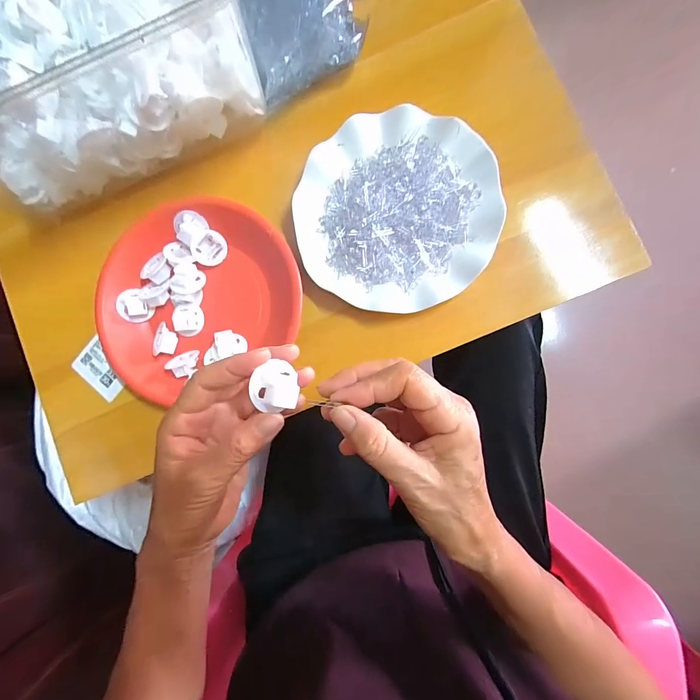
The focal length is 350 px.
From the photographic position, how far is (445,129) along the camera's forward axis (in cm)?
31.7

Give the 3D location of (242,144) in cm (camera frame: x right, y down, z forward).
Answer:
(-10.8, -20.7, 35.2)

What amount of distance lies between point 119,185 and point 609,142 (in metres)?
1.488

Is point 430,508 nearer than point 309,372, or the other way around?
point 430,508

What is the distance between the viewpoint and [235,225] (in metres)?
0.332

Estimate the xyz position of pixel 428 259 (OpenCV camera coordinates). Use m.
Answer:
(0.071, -0.082, 0.317)

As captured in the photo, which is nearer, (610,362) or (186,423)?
(186,423)

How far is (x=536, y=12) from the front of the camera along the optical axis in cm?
135.5

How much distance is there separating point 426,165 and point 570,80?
149.2 centimetres

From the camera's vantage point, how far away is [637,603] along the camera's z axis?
1.035 ft

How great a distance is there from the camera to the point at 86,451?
1.161 feet

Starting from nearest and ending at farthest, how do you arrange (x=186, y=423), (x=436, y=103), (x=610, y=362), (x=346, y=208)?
1. (x=186, y=423)
2. (x=346, y=208)
3. (x=436, y=103)
4. (x=610, y=362)

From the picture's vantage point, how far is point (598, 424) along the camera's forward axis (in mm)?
1178

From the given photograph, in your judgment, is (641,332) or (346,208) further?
(641,332)

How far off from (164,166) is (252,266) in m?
0.135

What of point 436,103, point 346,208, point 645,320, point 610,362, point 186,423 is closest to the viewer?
point 186,423

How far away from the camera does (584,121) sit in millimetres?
1270

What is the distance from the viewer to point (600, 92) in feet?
3.923

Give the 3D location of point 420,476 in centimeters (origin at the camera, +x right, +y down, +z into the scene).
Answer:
(3.8, 6.8, 18.8)

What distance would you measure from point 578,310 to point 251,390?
1338mm

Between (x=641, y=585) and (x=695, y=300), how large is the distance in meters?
0.848

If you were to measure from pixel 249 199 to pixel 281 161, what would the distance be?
53mm

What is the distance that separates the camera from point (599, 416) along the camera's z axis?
117.5 centimetres
